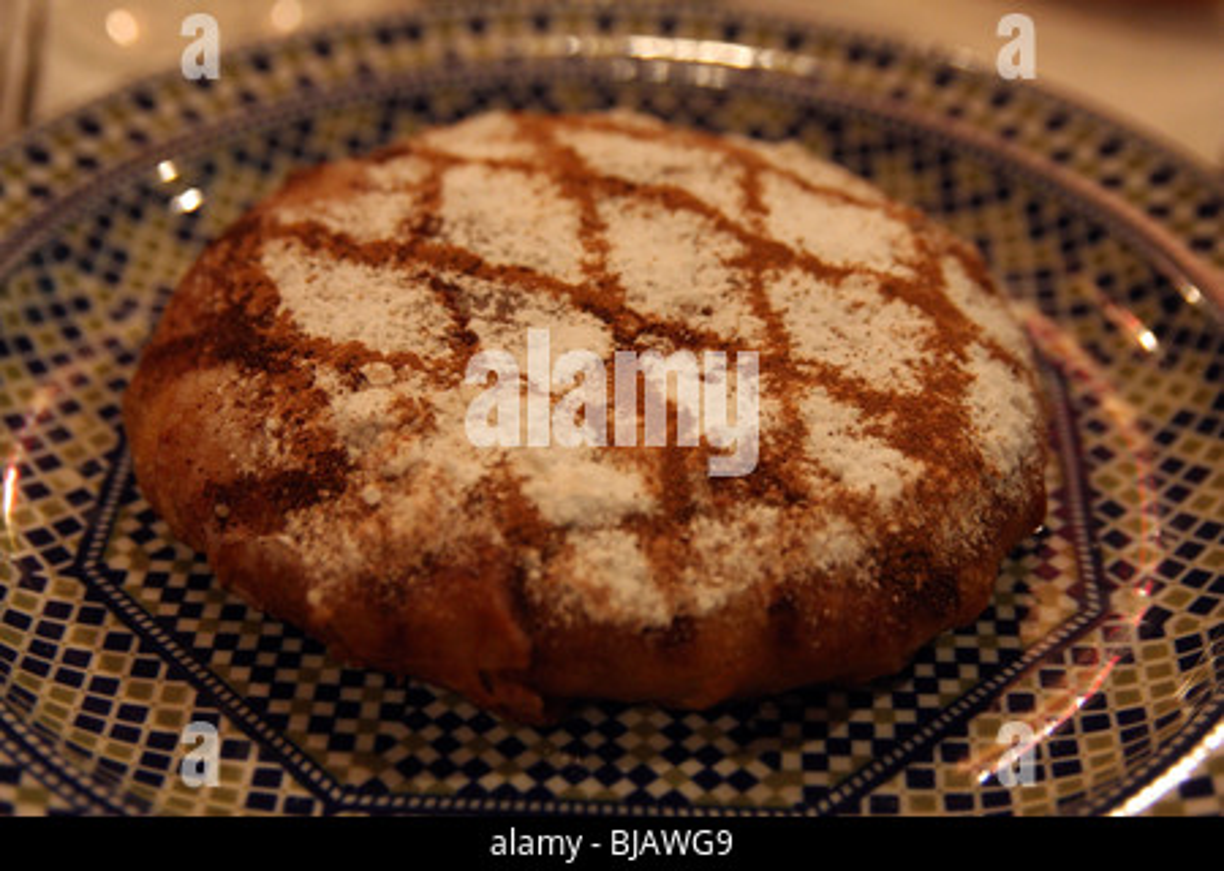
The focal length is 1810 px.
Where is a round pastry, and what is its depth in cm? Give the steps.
Position in the image: (591, 415)
Edge pixels: (134, 390), (1040, 439)
Size in pixels = sqrt((1040 - 134)^2 + (439 - 390)^2) = 907 px
True size ≈ 13.8 cm
Depth = focal length * true size / size in pixels = 1810 * 13.8 / 907 = 27.5 cm
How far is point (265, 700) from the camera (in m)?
0.274
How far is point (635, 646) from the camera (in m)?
0.258
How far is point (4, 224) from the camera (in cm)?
33.3
